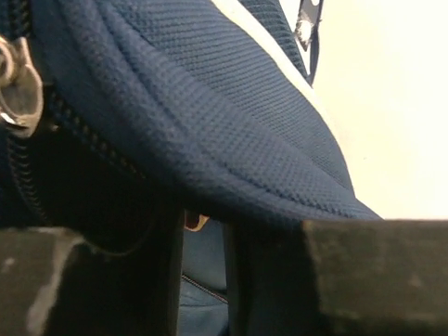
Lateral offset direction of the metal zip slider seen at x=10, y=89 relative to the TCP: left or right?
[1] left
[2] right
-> [1] left
